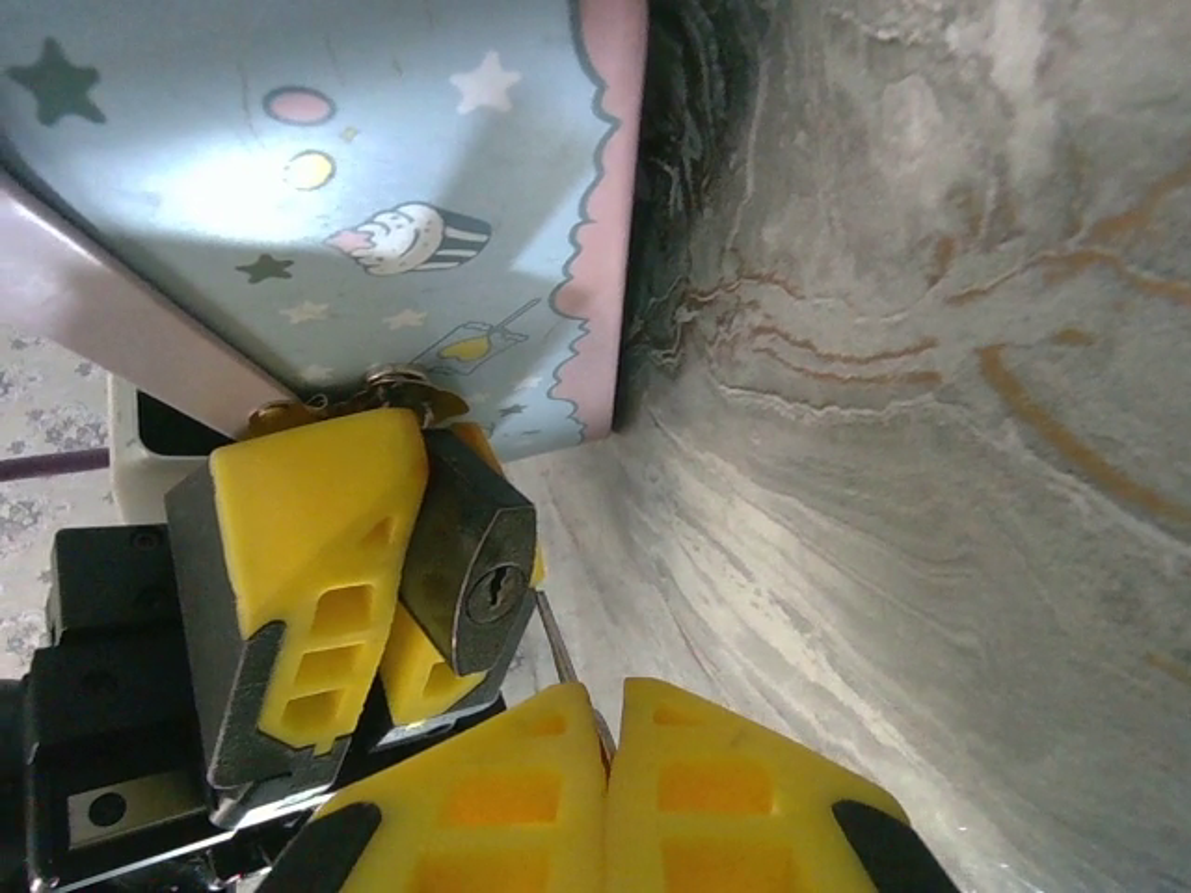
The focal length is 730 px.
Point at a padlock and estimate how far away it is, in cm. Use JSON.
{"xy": [468, 559], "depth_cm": 11.8}
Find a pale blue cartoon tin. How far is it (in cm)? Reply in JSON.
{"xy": [373, 203], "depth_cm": 8.9}
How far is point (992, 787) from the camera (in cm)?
8.1
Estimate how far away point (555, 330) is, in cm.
13.2
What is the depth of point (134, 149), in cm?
7.4
